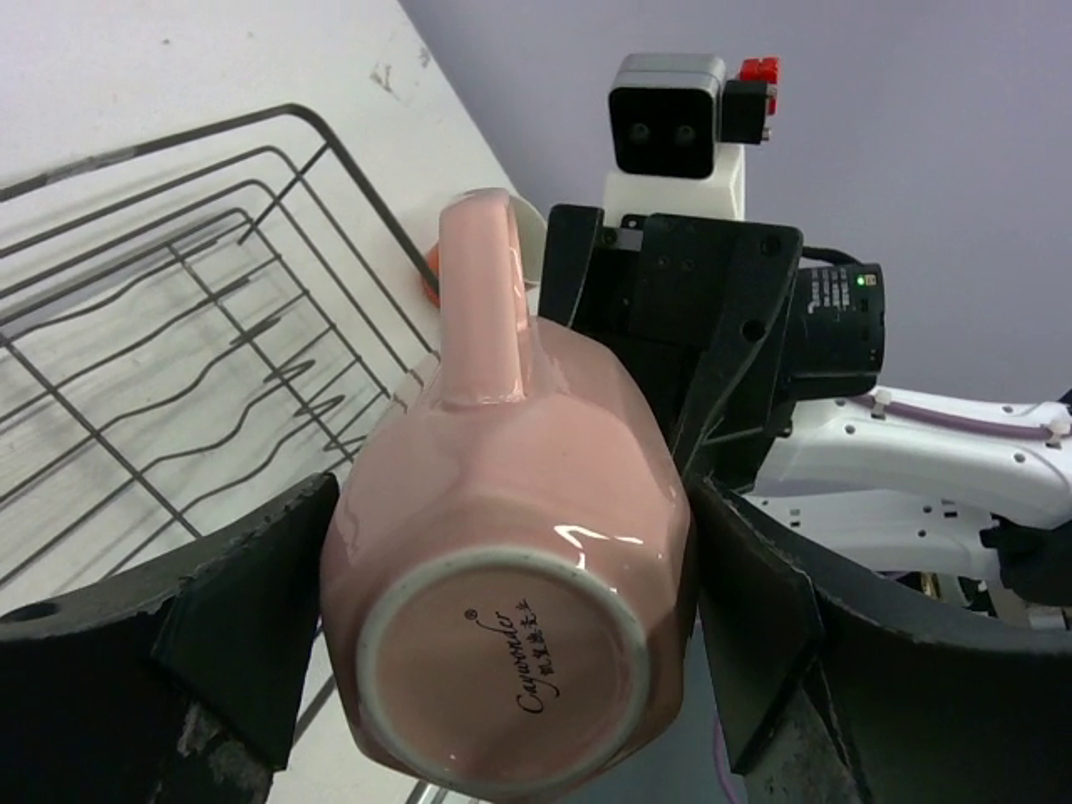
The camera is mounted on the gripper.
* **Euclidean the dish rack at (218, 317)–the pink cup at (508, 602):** 16 inches.
